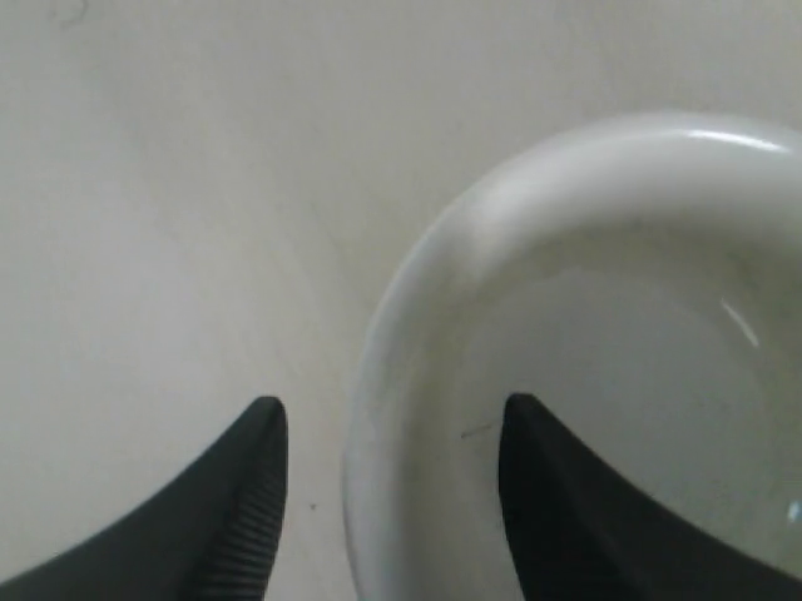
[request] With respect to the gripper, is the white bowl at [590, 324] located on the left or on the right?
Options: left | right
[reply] right
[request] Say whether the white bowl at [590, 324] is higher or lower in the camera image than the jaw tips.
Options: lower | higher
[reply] higher
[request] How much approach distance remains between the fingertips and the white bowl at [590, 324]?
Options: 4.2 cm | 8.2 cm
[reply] 4.2 cm
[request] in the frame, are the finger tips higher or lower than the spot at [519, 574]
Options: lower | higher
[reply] higher
